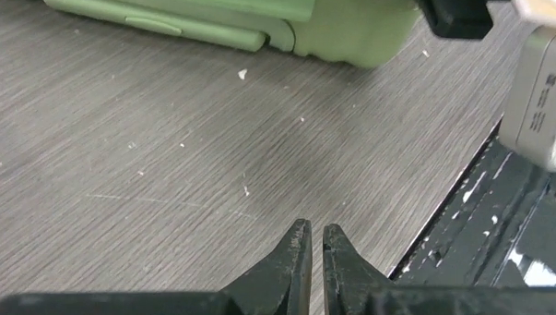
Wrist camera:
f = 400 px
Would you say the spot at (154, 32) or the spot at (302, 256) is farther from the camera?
spot at (154, 32)
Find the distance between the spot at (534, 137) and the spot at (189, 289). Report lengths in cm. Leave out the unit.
20.5
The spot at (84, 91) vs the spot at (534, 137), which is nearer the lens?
spot at (534, 137)
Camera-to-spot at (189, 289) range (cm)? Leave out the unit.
24.7
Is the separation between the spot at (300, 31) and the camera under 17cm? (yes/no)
no
